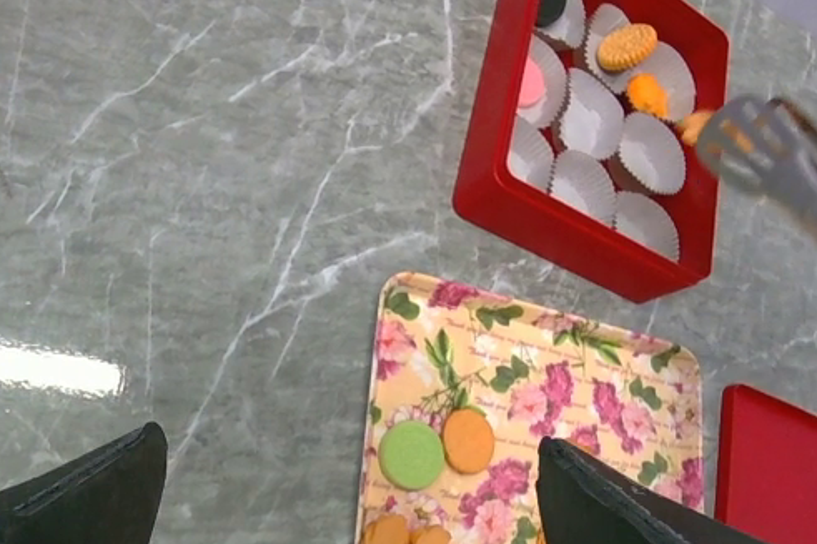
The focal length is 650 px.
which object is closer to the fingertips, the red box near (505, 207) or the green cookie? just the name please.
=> The green cookie.
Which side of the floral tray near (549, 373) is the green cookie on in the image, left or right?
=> Left.
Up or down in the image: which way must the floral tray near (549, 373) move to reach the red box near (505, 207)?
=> Up.
